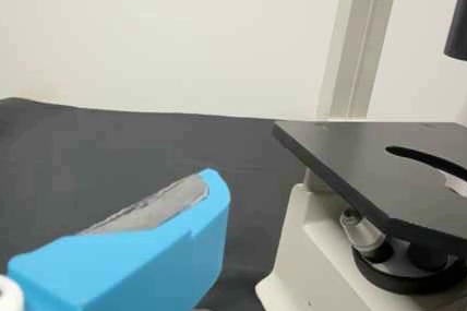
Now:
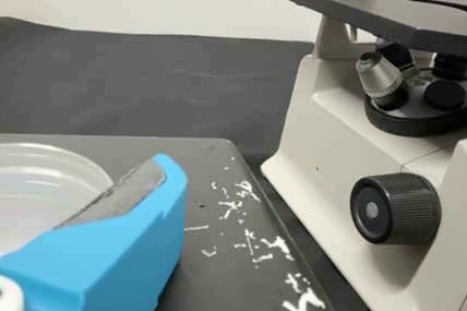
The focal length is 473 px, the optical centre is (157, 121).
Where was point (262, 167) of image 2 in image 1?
[256, 288]
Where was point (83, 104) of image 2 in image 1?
[84, 202]
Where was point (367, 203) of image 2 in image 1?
out of view
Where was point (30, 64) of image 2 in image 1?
[35, 153]
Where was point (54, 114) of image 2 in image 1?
[54, 215]
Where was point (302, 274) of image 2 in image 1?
out of view
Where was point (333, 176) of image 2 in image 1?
out of view
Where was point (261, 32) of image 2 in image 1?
[264, 111]
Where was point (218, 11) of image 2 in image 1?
[222, 91]
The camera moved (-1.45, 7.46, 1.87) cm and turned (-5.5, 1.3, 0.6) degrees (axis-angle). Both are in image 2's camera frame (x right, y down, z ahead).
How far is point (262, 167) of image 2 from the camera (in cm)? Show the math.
Same point in image 1: (256, 288)
Lens distortion: small
With the camera's turn undone = (256, 288) rotated by (5.5, -1.3, -0.6) degrees = (244, 237)
Disparity in y = 237 - 167 = 70 px
Pixels from centre = 237 - 121 = 116 px
Depth = (focal length * move down - pixels from centre * move ahead) / disparity = (473 * 7.46 - 116 * 1.87) / 70 = (3528.58 - 216.92) / 70 = 3311.66 / 70 = 47.3 cm
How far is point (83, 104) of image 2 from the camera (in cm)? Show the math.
Same point in image 1: (84, 202)
Lens distortion: small
With the camera's turn undone = (84, 202) rotated by (5.5, -1.3, -0.6) degrees = (75, 157)
Disparity in y = 157 - 104 = 53 px
Pixels from centre = 157 - 121 = 36 px
Depth = (focal length * move down - pixels from centre * move ahead) / disparity = (473 * 7.46 - 36 * 1.87) / 53 = (3528.58 - 67.32) / 53 = 3461.26 / 53 = 65.3 cm
